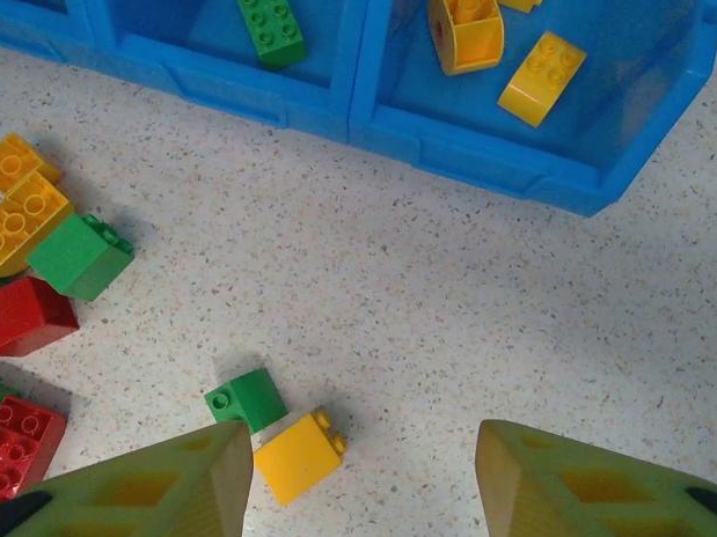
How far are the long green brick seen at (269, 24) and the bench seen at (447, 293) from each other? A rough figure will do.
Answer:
roughly 21 cm
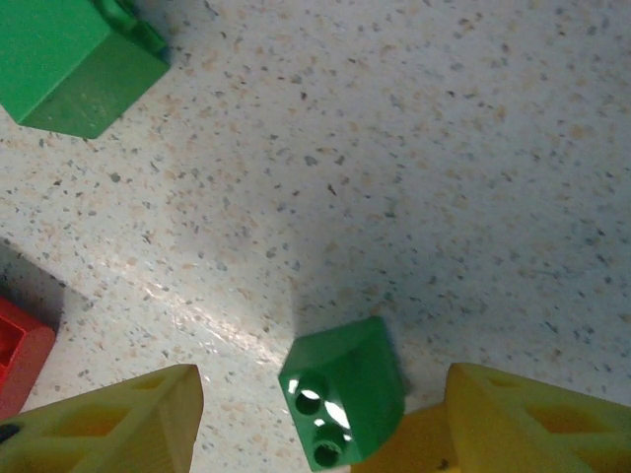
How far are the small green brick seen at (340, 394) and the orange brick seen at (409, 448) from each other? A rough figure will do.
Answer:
roughly 4 cm
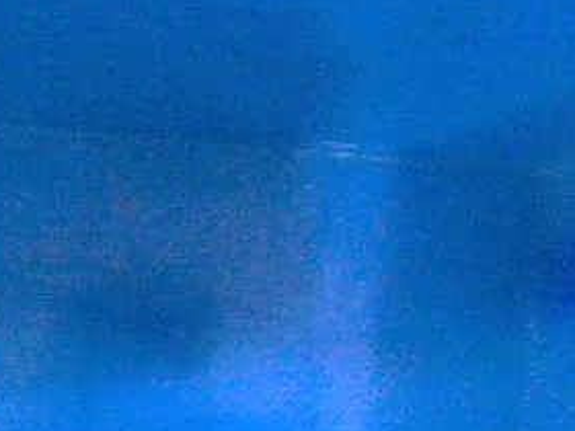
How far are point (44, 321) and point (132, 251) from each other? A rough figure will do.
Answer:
roughly 2 cm
